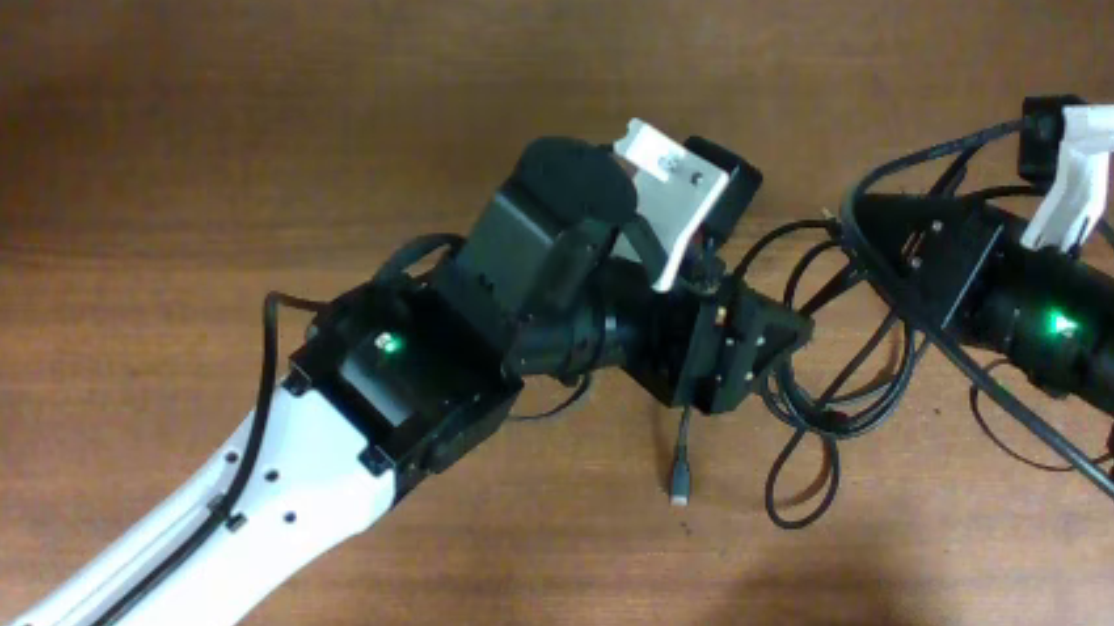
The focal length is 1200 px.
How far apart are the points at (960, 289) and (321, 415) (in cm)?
29.3
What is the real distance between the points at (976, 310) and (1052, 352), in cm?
4.0
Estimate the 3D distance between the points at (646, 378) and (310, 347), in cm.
19.4
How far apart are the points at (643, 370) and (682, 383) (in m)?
0.030
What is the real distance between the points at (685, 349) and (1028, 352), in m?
0.160
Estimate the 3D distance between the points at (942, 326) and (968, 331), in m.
0.028
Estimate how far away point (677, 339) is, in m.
0.600
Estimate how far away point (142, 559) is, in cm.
44.6
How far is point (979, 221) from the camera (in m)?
0.550
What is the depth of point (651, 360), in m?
0.617
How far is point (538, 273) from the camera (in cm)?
51.2
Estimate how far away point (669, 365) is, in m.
0.605
